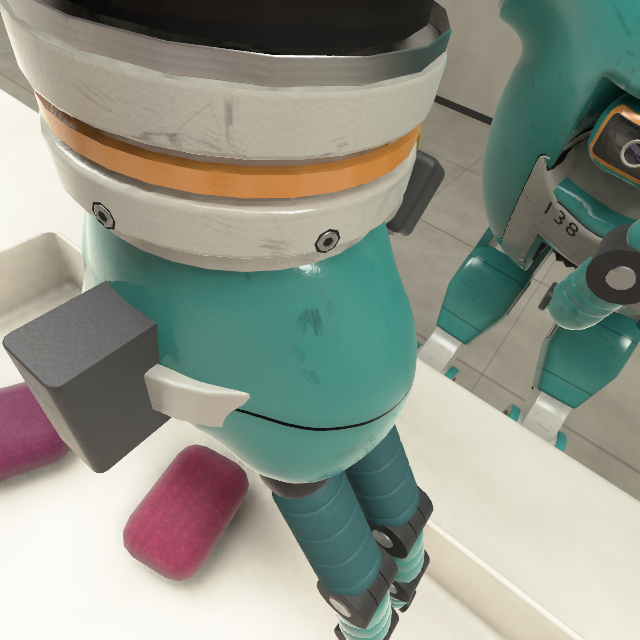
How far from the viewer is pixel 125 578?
0.801ft

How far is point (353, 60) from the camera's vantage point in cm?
4.5

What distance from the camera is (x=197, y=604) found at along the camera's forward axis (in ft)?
0.790

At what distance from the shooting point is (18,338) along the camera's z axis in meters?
0.069

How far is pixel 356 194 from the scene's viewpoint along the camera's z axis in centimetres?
6.0

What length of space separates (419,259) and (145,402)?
1.733 meters

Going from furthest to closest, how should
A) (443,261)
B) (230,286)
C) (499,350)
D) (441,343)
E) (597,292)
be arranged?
(443,261) > (499,350) > (441,343) > (597,292) > (230,286)

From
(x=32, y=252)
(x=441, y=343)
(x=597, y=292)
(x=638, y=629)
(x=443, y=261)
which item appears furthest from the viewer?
(x=443, y=261)

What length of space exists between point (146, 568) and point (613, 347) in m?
0.710

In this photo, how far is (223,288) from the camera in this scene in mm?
68

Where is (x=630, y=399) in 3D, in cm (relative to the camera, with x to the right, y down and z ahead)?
(99.1, 25.4, 141.4)

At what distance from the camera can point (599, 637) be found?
0.260 m

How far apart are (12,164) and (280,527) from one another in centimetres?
48.5

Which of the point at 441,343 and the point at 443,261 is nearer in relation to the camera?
the point at 441,343

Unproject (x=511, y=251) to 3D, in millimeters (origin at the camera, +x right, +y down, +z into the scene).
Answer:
(271, -97, 627)

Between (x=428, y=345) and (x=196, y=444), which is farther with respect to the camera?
(x=428, y=345)

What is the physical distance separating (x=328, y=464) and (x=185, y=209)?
5.8 cm

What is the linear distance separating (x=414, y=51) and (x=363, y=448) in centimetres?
7.0

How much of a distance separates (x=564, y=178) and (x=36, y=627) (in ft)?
1.869

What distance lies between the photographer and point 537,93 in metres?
0.449

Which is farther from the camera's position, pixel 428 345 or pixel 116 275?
pixel 428 345

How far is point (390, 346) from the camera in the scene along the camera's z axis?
7.9cm

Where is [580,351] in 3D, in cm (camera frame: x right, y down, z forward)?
(41.1, 5.0, 69.9)
